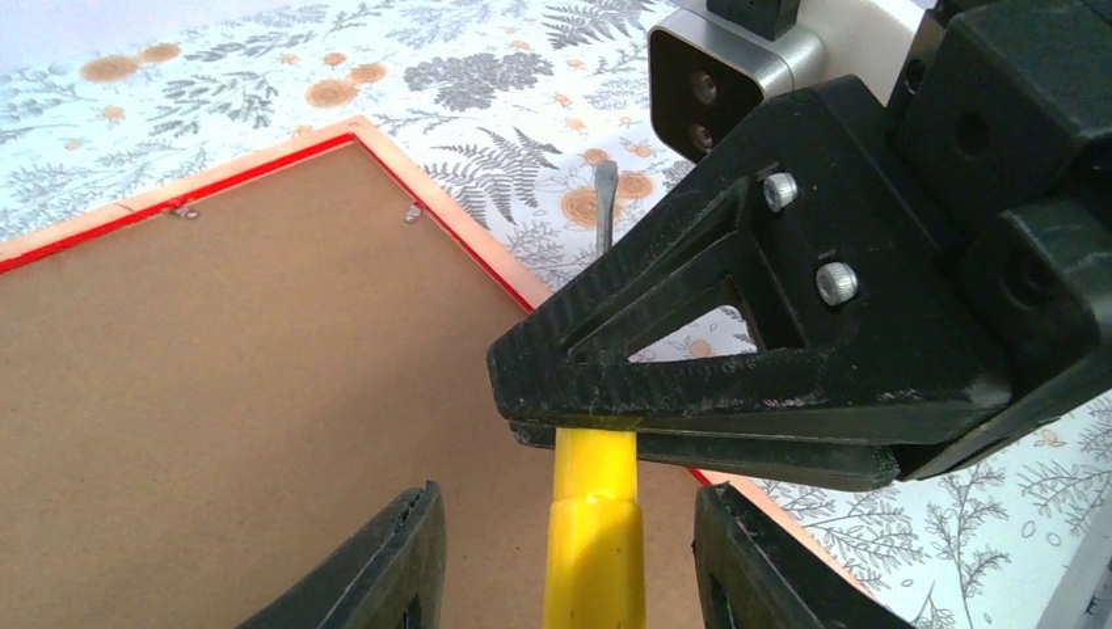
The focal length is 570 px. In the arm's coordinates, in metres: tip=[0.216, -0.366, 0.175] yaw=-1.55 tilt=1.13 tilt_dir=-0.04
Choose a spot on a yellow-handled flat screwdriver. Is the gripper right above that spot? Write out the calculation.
Yellow-handled flat screwdriver: pixel (593, 524)
Going straight down, the gripper lands at: (569, 517)
Offset right in the picture: about 0.004 m
Offset up in the picture: about -0.002 m
Picture right, in the arm's axes = (cos(yaw), sin(yaw)) = (cos(-1.55), sin(-1.55)) = (0.021, -1.000)
Picture up, in the arm's axes = (-sin(yaw), cos(yaw)) = (1.000, 0.021)
Move = offset right * picture right + offset up * picture up = 0.004 * (0.021, -1.000) + (-0.002) * (1.000, 0.021) = (-0.002, -0.004) m
Target = tip + move = (0.216, -0.366) + (-0.002, -0.004) = (0.214, -0.370) m
Length of the move = sqrt((-0.002)^2 + (-0.004)^2) = 0.004 m
Lined up (within 0.02 m)? 0.004 < 0.02, so yes
